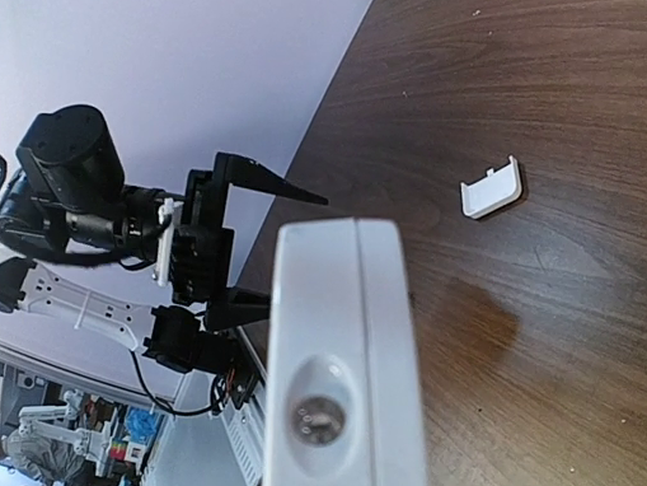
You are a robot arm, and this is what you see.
Seen from the camera, the spot at [143, 136] lies further off than the spot at [395, 222] by about 11 inches.
The z-distance from the camera to the spot at [248, 467] is 20 inches.
The spot at [427, 379] appears at a camera distance of 13 inches.
The spot at [636, 419] sits 7 inches from the camera.
The spot at [585, 215] appears at a camera distance of 10 inches.
